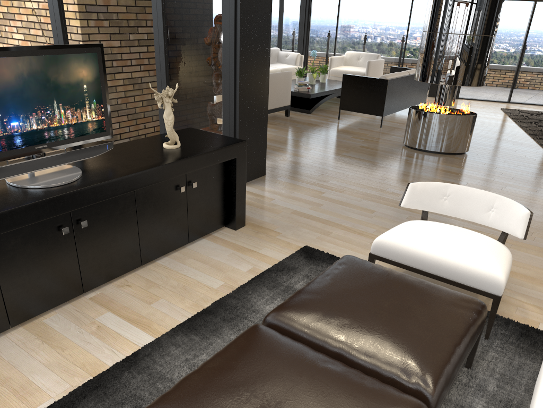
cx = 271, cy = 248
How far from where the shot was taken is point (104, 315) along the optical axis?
9.20 feet

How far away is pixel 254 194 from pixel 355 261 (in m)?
2.33

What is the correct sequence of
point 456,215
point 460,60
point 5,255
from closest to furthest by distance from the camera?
point 5,255, point 456,215, point 460,60

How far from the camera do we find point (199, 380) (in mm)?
1707

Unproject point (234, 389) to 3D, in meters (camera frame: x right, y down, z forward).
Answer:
(-0.13, 0.50, 1.65)

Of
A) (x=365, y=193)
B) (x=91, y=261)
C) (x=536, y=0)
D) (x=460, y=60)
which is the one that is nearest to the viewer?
(x=91, y=261)

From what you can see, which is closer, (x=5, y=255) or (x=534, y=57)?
(x=5, y=255)

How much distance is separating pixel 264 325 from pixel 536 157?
5965mm

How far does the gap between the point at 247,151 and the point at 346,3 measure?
28.1 feet

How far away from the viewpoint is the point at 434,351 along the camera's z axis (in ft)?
6.28

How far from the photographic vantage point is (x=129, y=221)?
121 inches

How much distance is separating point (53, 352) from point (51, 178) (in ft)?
3.22

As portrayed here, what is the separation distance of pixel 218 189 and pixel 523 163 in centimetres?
449

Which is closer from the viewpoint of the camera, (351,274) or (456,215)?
(351,274)

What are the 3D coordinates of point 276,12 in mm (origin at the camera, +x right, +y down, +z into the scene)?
(117, -5483, 10875)

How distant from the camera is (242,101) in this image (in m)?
4.57

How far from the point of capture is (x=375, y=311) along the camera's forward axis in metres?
2.12

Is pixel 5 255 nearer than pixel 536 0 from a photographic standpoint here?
Yes

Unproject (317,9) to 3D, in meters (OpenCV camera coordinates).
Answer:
(1.16, -5.98, 11.72)

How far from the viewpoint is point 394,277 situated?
241cm

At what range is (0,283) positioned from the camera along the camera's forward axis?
249 centimetres

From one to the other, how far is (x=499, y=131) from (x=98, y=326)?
24.4 feet

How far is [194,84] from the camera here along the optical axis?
162 inches
